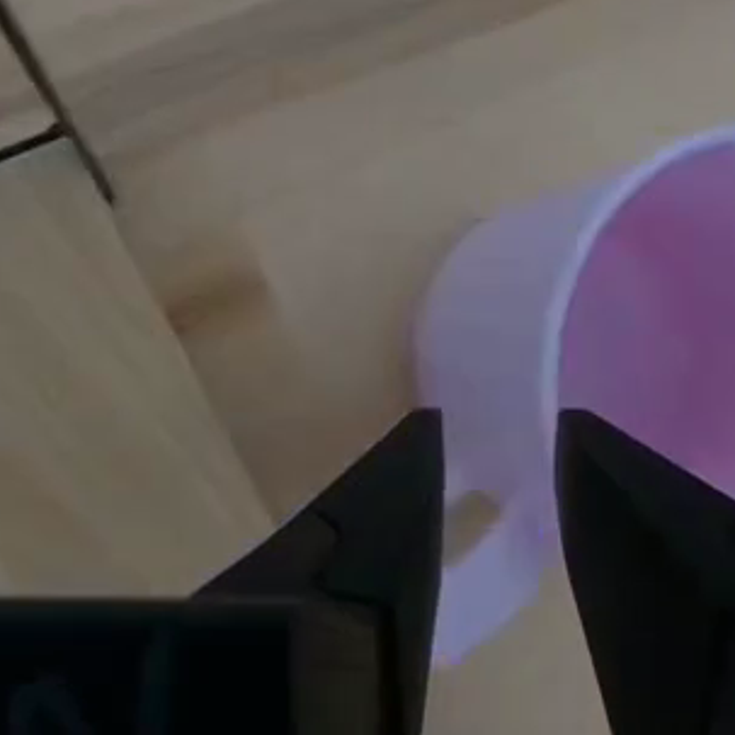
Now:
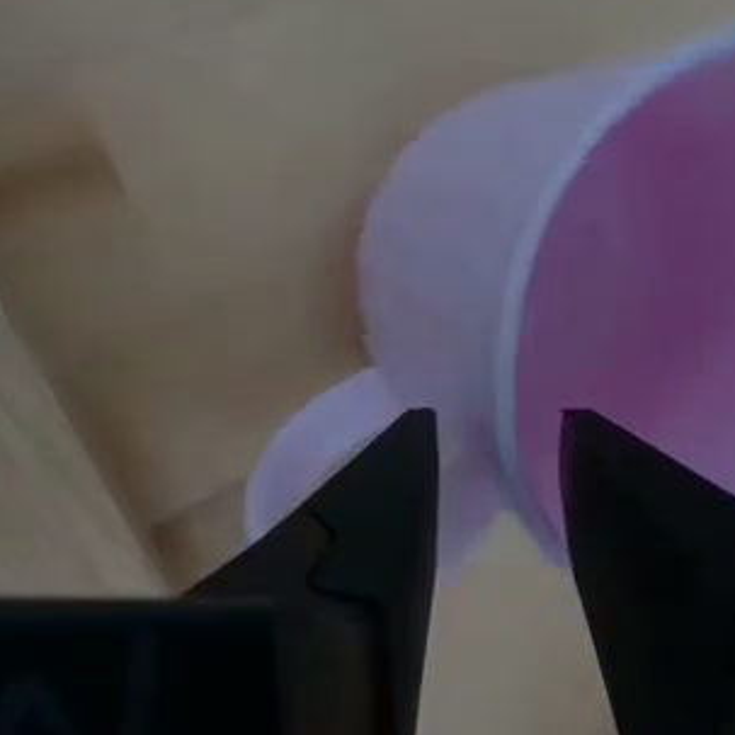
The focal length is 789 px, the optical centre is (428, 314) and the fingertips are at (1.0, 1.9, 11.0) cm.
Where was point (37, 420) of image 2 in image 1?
[225, 481]
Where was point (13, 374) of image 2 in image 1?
[209, 443]
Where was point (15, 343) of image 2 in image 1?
[212, 418]
